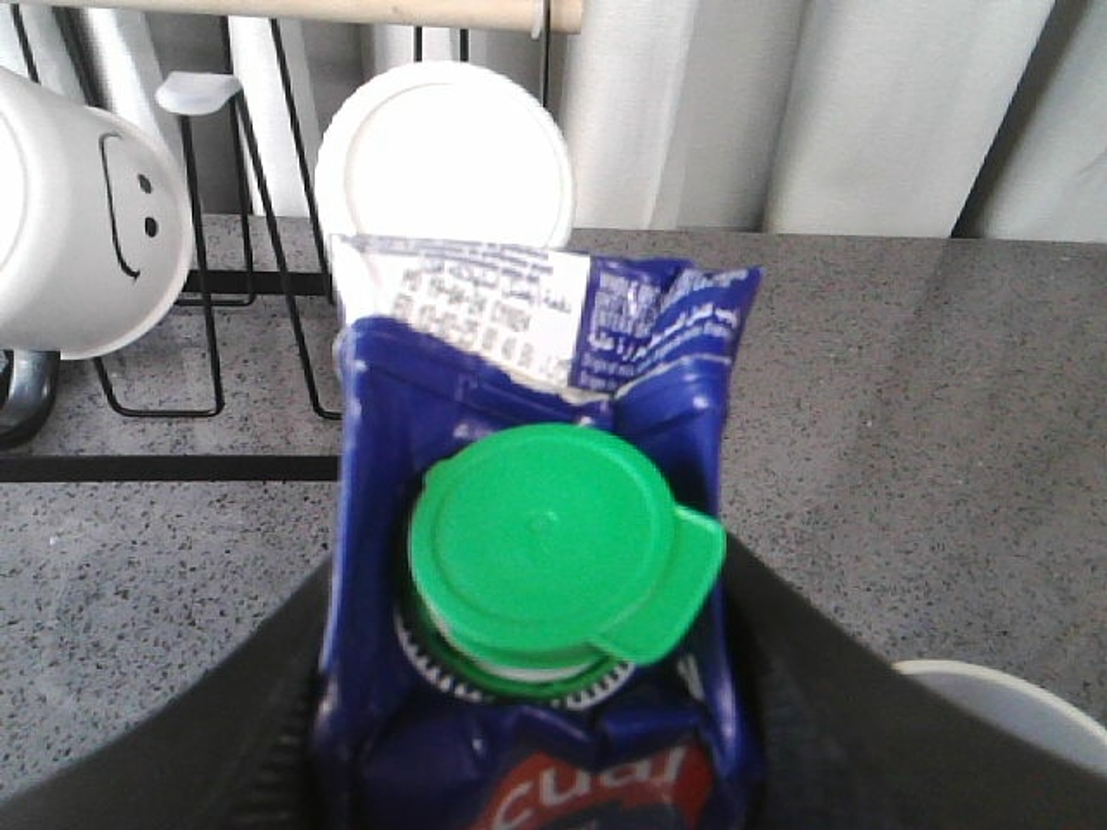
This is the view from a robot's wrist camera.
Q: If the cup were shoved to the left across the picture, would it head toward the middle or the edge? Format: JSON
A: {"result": "the middle"}
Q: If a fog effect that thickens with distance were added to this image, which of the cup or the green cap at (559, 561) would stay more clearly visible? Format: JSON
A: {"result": "the green cap"}
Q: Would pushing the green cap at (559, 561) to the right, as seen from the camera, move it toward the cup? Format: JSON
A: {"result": "yes"}
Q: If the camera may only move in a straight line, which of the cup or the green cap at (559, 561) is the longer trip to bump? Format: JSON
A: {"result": "the cup"}
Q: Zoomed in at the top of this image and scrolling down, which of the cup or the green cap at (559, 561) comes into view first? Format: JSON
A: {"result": "the green cap"}
